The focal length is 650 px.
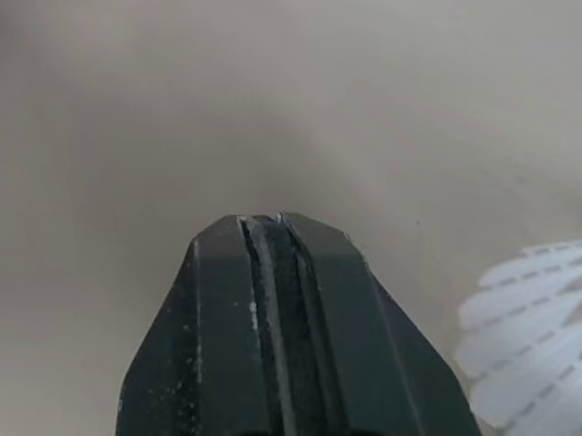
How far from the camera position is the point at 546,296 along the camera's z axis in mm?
140

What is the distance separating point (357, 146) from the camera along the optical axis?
0.172 m

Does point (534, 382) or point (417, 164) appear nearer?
point (534, 382)

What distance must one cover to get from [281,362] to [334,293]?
0.010 metres

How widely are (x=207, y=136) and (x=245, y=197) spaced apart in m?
0.024

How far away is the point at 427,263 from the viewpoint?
14.8 cm

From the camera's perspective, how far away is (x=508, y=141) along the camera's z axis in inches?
6.85

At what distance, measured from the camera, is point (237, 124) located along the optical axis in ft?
0.580

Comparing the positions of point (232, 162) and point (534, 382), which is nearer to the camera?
point (534, 382)

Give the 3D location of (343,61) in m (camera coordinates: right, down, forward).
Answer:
(0.015, -0.047, 0.194)

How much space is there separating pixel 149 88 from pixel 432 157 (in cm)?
8.2

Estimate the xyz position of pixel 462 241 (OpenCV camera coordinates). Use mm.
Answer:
(38, 5, 152)

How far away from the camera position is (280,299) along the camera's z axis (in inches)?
2.79

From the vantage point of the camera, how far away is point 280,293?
72 mm

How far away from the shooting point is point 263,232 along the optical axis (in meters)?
0.082

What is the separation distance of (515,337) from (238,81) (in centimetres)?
10.2

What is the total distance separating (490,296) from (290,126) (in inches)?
2.70

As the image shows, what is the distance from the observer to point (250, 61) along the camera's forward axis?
194mm

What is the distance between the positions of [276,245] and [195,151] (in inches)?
3.79

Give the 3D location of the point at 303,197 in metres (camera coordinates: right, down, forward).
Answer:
(0.003, -0.005, 0.161)
